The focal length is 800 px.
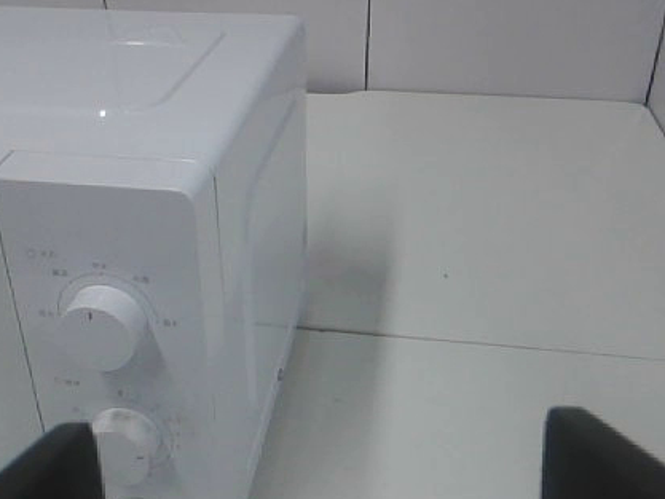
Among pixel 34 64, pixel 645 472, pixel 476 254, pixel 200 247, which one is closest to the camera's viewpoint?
pixel 645 472

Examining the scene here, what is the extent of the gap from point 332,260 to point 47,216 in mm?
320

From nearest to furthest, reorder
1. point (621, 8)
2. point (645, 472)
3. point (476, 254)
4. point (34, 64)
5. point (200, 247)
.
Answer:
point (645, 472), point (200, 247), point (34, 64), point (476, 254), point (621, 8)

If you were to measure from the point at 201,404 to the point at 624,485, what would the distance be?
0.765 feet

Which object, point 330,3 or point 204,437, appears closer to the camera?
point 204,437

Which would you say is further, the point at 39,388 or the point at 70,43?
the point at 70,43

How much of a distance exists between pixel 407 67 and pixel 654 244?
35.6 centimetres

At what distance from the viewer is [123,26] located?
437 mm

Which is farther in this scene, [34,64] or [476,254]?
[476,254]

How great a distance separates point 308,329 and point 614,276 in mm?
229

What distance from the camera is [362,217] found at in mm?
638

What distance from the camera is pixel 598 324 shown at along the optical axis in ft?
1.735

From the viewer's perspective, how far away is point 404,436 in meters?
0.437

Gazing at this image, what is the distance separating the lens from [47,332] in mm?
301

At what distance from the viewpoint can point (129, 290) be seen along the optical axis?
0.288 meters

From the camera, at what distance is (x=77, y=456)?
0.112 metres

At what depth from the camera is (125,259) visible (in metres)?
0.282

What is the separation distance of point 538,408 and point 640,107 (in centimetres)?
53.5

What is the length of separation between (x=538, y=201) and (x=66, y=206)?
48.3 centimetres

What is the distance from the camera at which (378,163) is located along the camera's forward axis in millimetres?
728

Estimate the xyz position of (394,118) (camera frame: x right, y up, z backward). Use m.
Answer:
(0.064, 0.134, -0.824)

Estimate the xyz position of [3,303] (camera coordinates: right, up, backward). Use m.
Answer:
(-0.123, -0.020, -0.297)

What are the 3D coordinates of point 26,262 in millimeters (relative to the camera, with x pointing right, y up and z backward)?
(-111, -5, -286)
